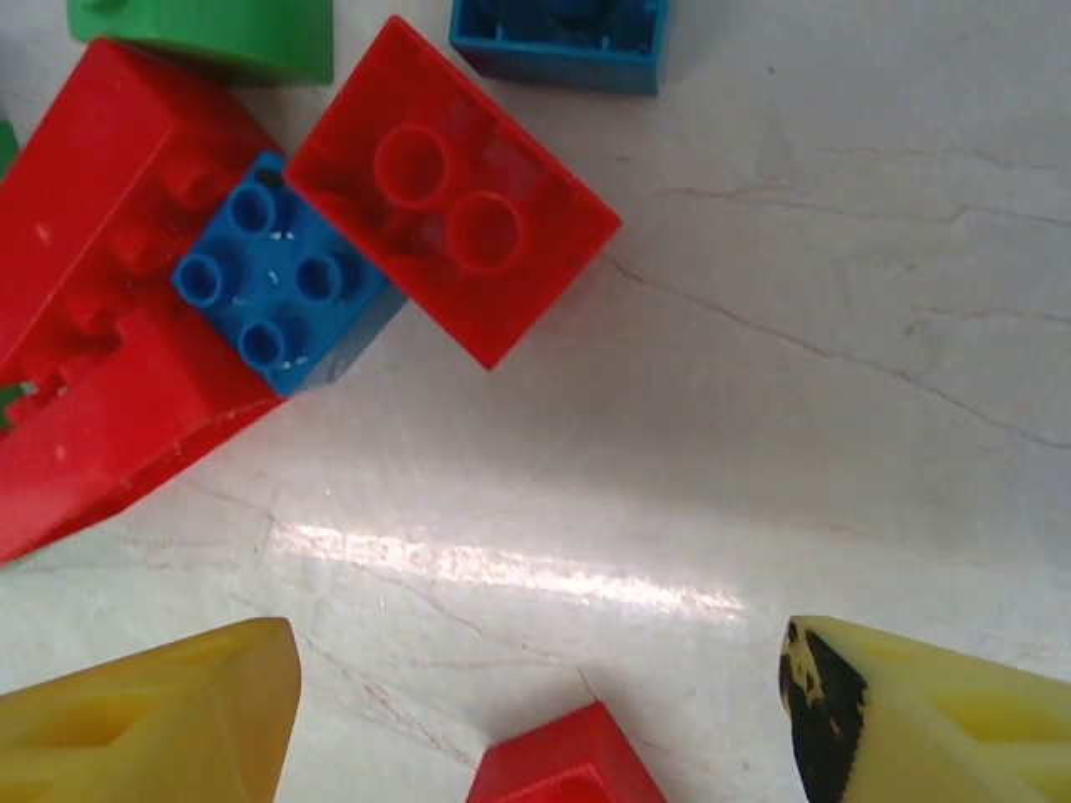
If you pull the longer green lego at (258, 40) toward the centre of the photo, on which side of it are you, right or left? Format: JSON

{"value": "right"}

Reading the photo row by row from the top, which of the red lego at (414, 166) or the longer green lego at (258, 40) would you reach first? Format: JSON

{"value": "the longer green lego"}

